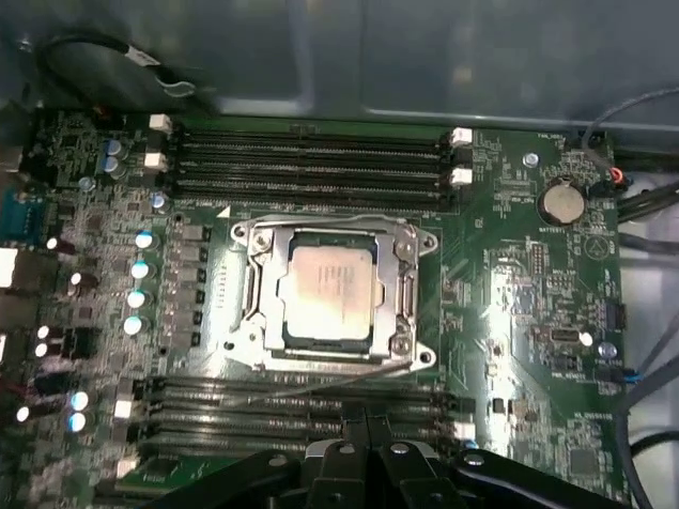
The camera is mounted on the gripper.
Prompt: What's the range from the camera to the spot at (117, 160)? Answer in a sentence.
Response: I'd say 210 millimetres.

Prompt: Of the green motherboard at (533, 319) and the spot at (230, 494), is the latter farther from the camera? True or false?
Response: False.

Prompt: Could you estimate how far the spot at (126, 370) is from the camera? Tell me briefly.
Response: 201 millimetres from the camera.

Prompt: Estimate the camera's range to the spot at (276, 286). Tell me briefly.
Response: 202 millimetres from the camera.

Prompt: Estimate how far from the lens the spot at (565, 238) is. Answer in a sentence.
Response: It's roughly 212 millimetres from the lens.

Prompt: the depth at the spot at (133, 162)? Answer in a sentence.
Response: The camera is 219 millimetres from the spot at (133, 162).

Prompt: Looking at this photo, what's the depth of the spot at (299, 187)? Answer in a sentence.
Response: The spot at (299, 187) sits about 216 millimetres away.

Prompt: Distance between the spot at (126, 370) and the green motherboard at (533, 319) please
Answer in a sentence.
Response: My estimate is 198 millimetres.

